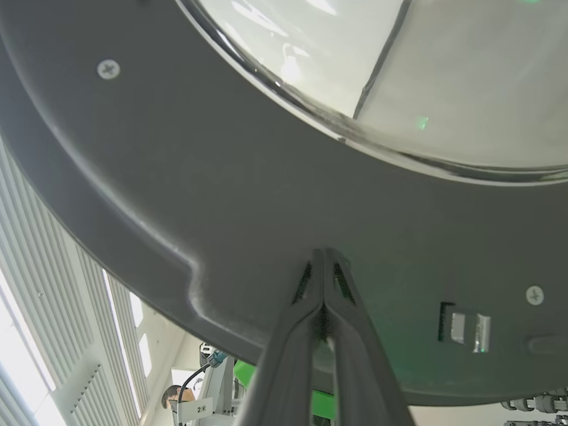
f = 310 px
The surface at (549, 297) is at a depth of 10.1 cm.
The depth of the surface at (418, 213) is 11.2 cm.
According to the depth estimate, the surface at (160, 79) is 11.9 cm from the camera.
